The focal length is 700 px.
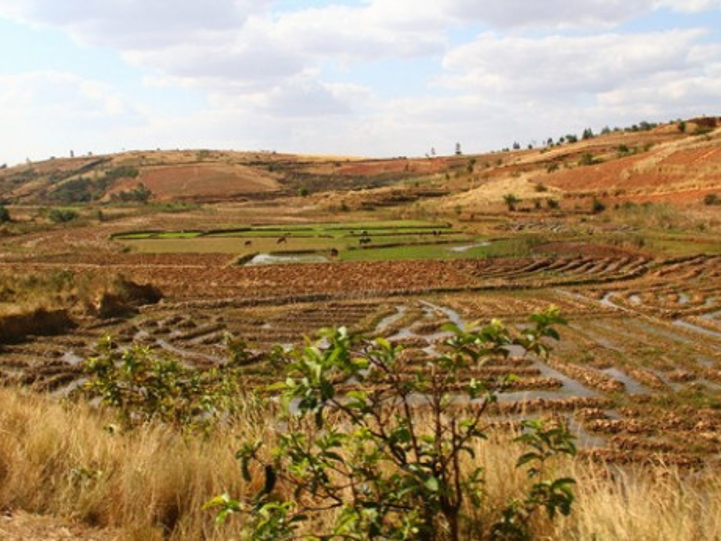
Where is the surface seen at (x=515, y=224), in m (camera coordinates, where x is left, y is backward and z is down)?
(-10.64, -48.58, -3.17)

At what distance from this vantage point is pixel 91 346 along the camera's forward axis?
18.9 meters

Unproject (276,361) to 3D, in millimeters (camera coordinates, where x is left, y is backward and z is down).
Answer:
(545, -4480, 590)

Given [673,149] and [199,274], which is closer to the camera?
[199,274]

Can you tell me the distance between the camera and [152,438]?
216 inches

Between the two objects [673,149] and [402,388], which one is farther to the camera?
[673,149]

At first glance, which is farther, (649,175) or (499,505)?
(649,175)

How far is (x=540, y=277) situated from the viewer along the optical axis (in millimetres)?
28739

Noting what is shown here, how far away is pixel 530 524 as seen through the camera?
4090mm

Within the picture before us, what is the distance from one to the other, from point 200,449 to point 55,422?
4.23 feet

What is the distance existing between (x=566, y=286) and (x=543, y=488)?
24.3m

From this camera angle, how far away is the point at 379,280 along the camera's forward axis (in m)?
29.0

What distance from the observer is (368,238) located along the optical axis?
42.0 metres

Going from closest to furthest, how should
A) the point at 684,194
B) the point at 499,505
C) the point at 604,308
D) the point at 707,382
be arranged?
the point at 499,505
the point at 707,382
the point at 604,308
the point at 684,194

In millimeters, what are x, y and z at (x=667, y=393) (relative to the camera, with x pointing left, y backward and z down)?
(-6035, -14044, 2421)

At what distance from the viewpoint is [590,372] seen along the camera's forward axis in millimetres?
15509

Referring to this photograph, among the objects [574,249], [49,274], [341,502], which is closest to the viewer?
[341,502]

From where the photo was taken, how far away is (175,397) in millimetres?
7037

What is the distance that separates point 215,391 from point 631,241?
3337 cm

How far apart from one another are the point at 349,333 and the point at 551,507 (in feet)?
4.39

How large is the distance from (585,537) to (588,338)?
1593 cm

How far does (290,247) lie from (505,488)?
3592cm

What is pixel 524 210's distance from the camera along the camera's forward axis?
2225 inches
